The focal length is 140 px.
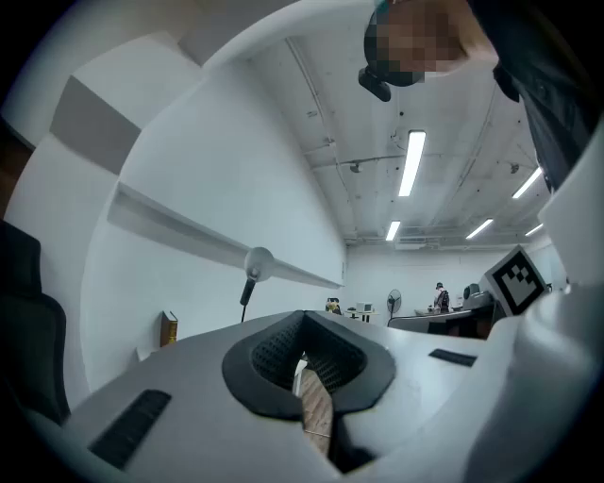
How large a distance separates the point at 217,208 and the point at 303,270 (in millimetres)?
1319

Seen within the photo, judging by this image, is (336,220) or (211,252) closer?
(211,252)

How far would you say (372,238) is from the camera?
4.742m

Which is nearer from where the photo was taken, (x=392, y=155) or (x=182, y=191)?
(x=182, y=191)

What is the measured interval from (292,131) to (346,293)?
508.3cm

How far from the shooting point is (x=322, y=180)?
2452mm

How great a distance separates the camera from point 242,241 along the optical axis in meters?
0.920

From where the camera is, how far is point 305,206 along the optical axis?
1927mm

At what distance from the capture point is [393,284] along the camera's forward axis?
4547 mm

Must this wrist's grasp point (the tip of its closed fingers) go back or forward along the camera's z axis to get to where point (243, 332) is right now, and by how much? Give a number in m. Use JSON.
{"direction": "back", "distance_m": 0.039}

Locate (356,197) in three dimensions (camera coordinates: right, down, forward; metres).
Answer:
(1.232, -1.001, 3.122)

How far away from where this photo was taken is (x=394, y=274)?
4.623 m

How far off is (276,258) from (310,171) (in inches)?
63.48

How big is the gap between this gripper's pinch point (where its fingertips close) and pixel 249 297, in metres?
0.663

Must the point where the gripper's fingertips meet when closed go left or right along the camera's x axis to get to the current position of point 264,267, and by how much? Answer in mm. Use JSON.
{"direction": "left", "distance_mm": 185}

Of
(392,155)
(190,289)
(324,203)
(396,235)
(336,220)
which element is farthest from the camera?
(396,235)

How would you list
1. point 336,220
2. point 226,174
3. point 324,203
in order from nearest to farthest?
point 226,174
point 324,203
point 336,220

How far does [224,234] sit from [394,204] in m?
3.755

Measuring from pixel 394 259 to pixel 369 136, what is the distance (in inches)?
179.39

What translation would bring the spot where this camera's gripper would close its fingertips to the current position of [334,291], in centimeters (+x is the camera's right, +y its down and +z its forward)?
(92.0, 143.9, 391.8)

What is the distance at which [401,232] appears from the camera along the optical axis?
4269 mm

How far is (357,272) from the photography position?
5064mm

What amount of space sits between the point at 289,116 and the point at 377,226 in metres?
3.913

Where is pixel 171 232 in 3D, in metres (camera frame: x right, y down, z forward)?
(-0.731, -0.045, 0.625)

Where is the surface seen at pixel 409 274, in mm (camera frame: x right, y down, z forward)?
(3875, 1225, 4450)

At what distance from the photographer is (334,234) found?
3.509 metres

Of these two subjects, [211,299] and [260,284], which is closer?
[211,299]
